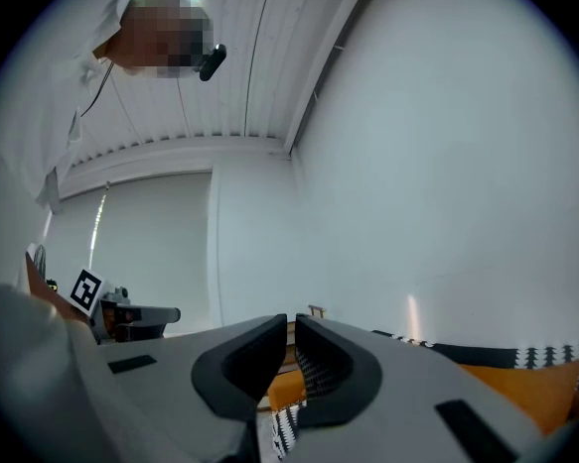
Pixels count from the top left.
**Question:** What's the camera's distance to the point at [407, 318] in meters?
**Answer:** The point at [407, 318] sits about 0.54 metres away.

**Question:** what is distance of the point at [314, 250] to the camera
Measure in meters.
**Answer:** It's about 1.51 metres away.

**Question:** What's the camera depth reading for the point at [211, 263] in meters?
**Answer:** It's about 1.30 metres away.

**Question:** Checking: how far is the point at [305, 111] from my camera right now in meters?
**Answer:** 1.54 metres, roughly.

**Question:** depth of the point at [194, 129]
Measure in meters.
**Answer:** Approximately 1.53 metres.

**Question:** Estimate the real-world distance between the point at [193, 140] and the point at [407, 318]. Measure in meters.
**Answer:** Roughly 2.67 metres in a straight line.

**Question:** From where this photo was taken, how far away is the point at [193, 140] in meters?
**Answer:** Roughly 1.62 metres from the viewpoint.

